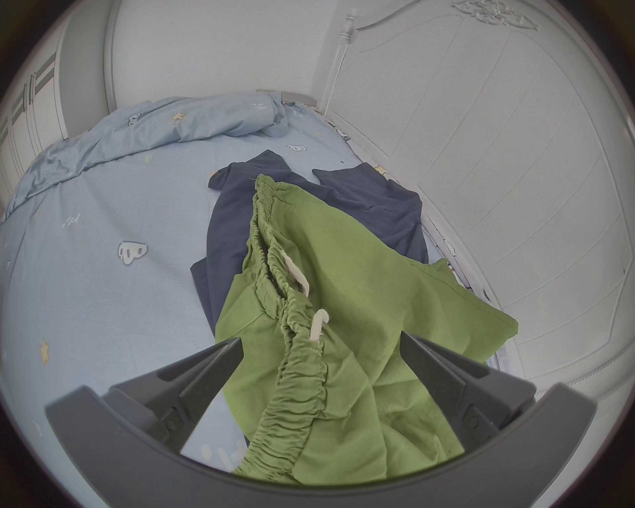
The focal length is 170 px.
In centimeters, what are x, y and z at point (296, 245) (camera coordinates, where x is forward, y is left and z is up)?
(18.4, 2.1, 0.9)

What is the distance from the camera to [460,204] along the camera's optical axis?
0.913 ft

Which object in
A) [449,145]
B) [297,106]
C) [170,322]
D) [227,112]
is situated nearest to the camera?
[170,322]

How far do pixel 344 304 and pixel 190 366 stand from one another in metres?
0.122

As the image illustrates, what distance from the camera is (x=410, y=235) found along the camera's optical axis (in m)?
0.281

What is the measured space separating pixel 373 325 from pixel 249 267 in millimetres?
133

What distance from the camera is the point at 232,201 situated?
0.222 m

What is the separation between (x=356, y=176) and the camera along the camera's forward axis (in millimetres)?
378

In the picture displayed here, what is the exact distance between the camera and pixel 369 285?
0.515ft

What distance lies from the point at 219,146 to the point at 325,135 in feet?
1.100

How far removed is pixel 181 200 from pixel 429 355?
33.6 centimetres

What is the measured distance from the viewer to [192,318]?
0.148 meters

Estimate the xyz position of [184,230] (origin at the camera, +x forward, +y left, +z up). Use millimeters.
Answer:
(197, 180, 33)

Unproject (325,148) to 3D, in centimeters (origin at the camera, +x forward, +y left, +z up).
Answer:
(43.6, -2.6, 30.0)

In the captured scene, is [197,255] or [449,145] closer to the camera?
[197,255]

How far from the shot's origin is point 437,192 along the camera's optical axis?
32.4 centimetres

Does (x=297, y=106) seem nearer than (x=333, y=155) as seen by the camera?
No

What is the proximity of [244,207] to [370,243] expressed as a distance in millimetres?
175

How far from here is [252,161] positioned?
306mm

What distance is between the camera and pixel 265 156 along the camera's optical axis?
322 mm

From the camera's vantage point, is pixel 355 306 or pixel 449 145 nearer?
pixel 355 306

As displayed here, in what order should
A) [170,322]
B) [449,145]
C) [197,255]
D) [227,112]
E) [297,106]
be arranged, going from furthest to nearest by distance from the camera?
[297,106] → [227,112] → [449,145] → [197,255] → [170,322]

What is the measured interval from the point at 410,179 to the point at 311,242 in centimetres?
37.1
